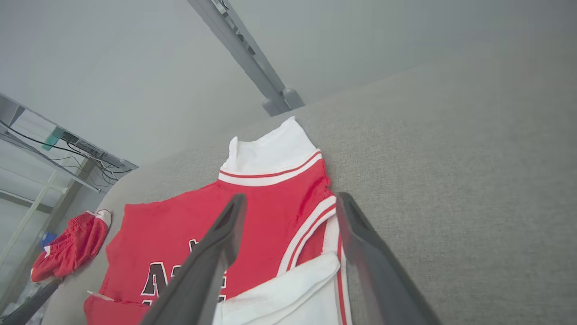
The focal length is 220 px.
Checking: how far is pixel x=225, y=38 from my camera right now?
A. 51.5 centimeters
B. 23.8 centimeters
A
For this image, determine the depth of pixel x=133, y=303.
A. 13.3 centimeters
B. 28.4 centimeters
B
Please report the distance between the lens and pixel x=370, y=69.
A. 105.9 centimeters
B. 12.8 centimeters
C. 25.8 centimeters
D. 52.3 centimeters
D
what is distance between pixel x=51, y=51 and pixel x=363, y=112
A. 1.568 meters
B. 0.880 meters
B
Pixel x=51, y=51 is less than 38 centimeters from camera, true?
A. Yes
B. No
B
